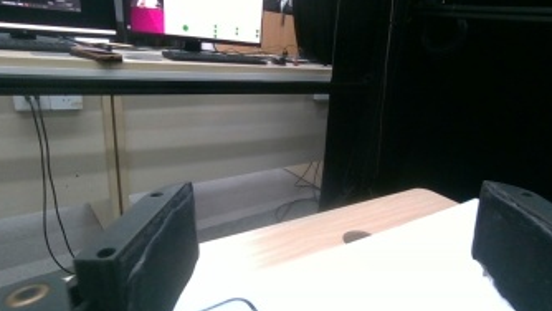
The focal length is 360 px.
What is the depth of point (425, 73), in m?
1.453
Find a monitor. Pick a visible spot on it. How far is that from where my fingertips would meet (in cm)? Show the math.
Where the fingertips would meet: at (331, 202), depth ≈ 11.4 cm
Monitor: at (194, 12), depth ≈ 157.1 cm
Forward = object depth − fingertip depth = 157.1 − 11.4 = 145.7 cm
Right of the fingertips ≈ -48.1 cm
Down from the fingertips ≈ -73.9 cm
Total distance = √(forward² + right² + down²) = √(145.7² + (-48.1)² + (-73.9)²) = 170.3 cm
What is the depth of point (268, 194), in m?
2.102
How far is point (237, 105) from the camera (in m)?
1.587
